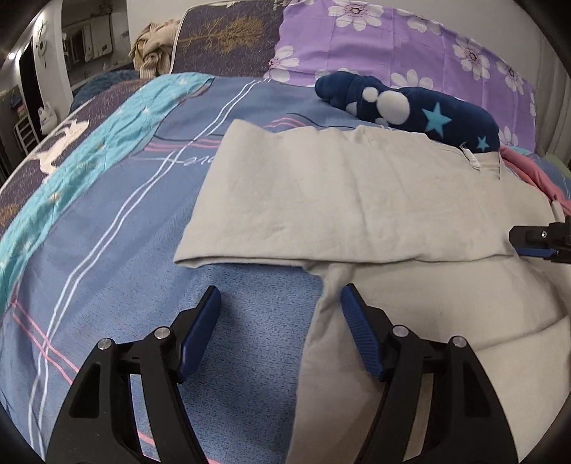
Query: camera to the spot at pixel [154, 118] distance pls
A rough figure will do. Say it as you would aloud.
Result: thirty-three centimetres
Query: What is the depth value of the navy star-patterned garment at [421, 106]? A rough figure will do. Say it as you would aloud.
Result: twenty-seven centimetres
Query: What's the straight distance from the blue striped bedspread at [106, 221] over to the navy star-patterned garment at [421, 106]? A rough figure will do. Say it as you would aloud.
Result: forty-seven centimetres
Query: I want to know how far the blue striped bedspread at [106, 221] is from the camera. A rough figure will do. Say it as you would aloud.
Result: nineteen centimetres
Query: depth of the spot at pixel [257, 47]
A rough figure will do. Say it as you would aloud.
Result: sixty-eight centimetres
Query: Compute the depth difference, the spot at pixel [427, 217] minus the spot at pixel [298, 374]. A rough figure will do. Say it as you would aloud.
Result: six centimetres
